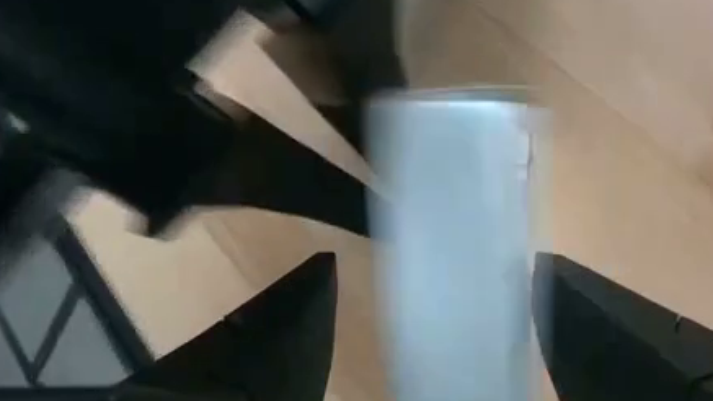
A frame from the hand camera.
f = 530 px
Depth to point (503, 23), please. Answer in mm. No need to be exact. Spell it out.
one hundred thirty-five millimetres
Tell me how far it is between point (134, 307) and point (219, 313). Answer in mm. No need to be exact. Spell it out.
fifty millimetres
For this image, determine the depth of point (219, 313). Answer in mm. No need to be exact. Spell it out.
one hundred ninety-eight millimetres
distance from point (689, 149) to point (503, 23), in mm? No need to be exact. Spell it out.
fifty-five millimetres
